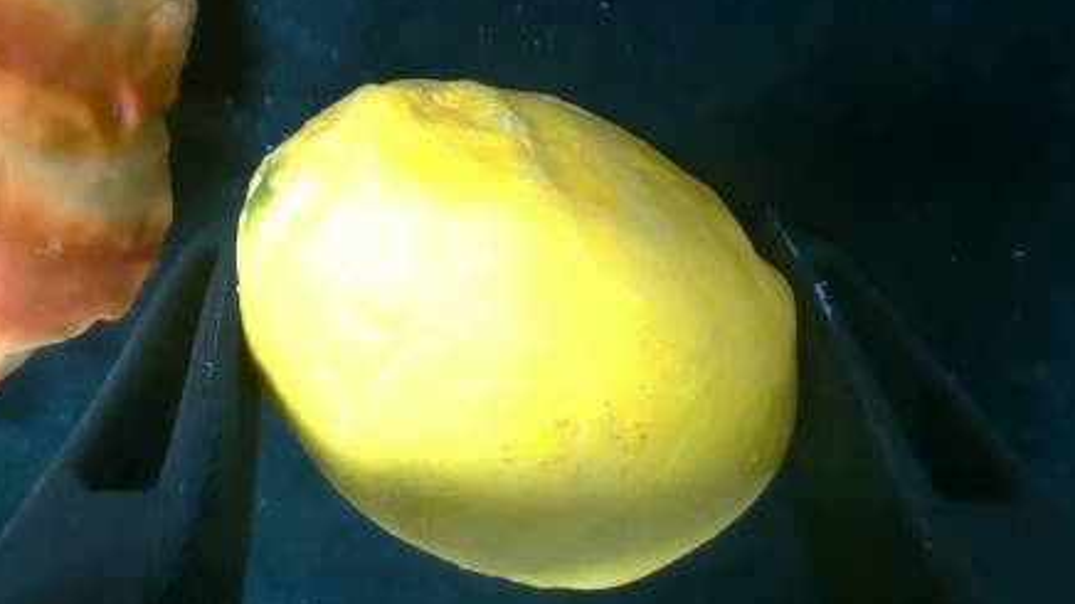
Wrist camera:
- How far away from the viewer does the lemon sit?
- Approximately 3.4 inches
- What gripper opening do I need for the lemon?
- Approximately 2.3 inches
